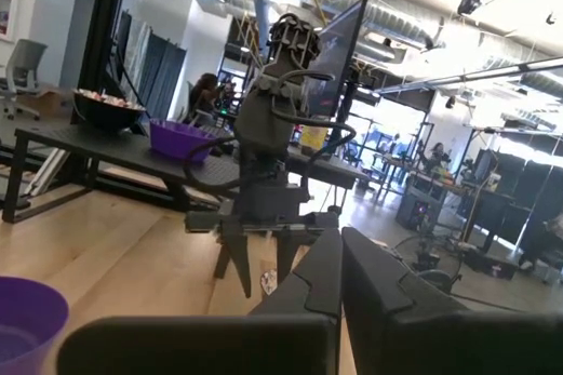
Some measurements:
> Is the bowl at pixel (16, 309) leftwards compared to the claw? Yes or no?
yes
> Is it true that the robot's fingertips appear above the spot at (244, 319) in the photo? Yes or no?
yes
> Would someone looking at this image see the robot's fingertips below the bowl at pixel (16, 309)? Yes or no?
no
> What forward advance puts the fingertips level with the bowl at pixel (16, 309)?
about 6.2 in
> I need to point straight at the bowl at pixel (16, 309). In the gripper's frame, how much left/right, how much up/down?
left 10.7 in, then down 6.4 in
